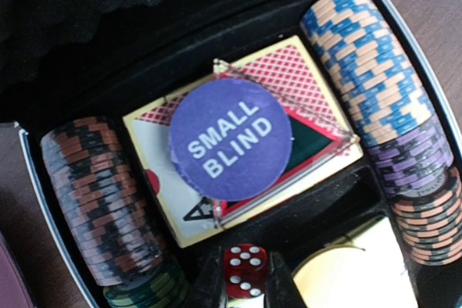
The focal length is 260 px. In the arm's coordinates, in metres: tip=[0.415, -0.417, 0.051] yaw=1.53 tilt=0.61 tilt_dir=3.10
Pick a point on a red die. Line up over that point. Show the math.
Red die: pixel (245, 260)
Spot straight below the gripper: (245, 264)
Error right in the image ≈ 0.000 m
Error up in the image ≈ 0.006 m
Image right, in the arm's axes = (cos(yaw), sin(yaw)) = (cos(1.53), sin(1.53)) = (0.041, 0.999)
Image up, in the arm's axes = (-sin(yaw), cos(yaw)) = (-0.999, 0.041)
Move = error right · image right + error up · image up = 0.000 · (0.041, 0.999) + 0.006 · (-0.999, 0.041) = (-0.006, 0.000) m
Goal = tip + move = (0.415, -0.417) + (-0.006, 0.000) = (0.409, -0.417) m
Distance to move = √((-0.006)² + 0.000²) = 0.006 m
Already lined up (within 0.02 m)? 0.006 < 0.02, so yes
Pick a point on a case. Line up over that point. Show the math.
Case: pixel (146, 51)
Spot straight below the gripper: (245, 264)
Error right in the image ≈ -0.041 m
Error up in the image ≈ 0.084 m
Image right, in the arm's axes = (cos(yaw), sin(yaw)) = (cos(1.53), sin(1.53)) = (0.041, 0.999)
Image up, in the arm's axes = (-sin(yaw), cos(yaw)) = (-0.999, 0.041)
Move = error right · image right + error up · image up = -0.041 · (0.041, 0.999) + 0.084 · (-0.999, 0.041) = (-0.086, -0.038) m
Goal = tip + move = (0.415, -0.417) + (-0.086, -0.038) = (0.329, -0.455) m
Distance to move = √((-0.086)² + (-0.038)²) = 0.094 m
Already lined up (within 0.02 m)? 0.094 ≥ 0.02, so no
